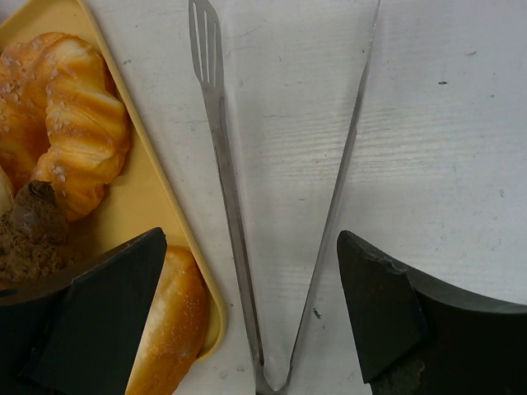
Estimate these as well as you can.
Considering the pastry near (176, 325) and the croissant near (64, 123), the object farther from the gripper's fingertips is the croissant.
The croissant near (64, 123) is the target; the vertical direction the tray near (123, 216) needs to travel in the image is up.
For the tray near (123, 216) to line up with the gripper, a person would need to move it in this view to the right.
